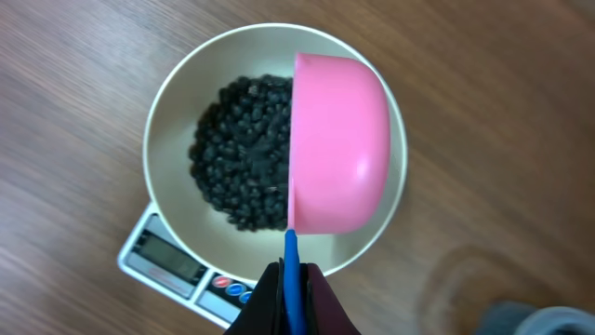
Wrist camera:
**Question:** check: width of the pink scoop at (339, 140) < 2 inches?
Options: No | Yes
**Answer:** Yes

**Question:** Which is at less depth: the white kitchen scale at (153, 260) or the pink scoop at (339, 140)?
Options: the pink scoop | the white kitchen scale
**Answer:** the pink scoop

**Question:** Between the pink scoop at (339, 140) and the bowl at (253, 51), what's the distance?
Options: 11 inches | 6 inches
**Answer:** 6 inches

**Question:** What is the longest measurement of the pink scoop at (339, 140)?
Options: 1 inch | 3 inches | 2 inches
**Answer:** 3 inches

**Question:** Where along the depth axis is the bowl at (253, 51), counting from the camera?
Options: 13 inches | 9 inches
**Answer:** 9 inches

